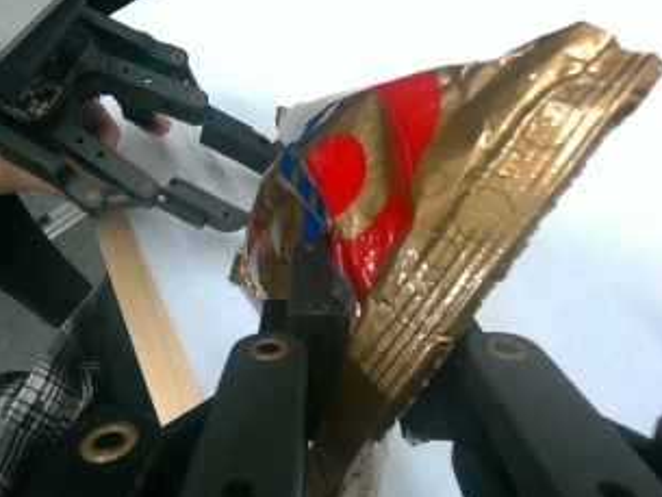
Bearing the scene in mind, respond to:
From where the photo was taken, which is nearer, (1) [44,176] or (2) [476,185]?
(2) [476,185]

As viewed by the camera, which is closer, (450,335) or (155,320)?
(450,335)

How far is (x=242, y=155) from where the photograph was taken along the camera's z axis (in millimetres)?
245

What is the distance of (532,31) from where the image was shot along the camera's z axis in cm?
25.0

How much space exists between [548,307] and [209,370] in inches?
6.00

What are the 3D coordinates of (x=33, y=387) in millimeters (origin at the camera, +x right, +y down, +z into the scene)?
(-174, 81, 268)

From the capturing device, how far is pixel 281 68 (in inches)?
11.80

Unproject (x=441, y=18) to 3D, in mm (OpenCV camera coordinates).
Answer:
(65, -135, 277)

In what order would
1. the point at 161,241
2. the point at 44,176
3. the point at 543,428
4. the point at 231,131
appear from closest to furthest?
the point at 543,428 → the point at 44,176 → the point at 231,131 → the point at 161,241

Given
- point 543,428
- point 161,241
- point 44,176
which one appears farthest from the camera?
point 161,241

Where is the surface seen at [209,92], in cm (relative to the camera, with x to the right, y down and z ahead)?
(-8.1, -10.3, 30.9)

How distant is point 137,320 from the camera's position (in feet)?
0.826

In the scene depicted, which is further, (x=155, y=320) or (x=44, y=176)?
(x=155, y=320)

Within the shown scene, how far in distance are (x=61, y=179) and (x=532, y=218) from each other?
0.638 ft

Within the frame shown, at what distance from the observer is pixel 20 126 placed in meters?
0.193

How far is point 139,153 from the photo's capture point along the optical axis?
0.304 m

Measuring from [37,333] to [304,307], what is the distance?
1.318m

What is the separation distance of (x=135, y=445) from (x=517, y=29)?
0.893 feet

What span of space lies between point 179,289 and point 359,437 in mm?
191

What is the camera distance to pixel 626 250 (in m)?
0.188

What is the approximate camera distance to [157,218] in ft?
0.905

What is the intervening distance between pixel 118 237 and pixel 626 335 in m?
0.261

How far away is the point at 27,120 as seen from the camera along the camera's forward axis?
0.190 meters
